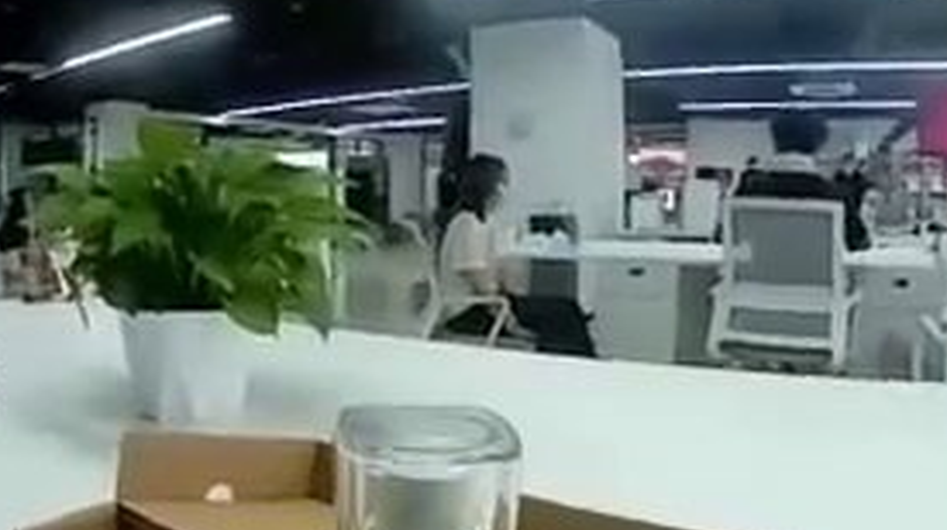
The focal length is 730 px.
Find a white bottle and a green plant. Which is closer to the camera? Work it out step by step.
White bottle: pixel (425, 473), depth ≈ 10.0 cm
Green plant: pixel (180, 225), depth ≈ 73.5 cm
Depths: 10.0 < 73.5
Answer: white bottle
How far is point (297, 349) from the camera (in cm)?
119.9
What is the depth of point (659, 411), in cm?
80.8
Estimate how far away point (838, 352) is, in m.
2.119
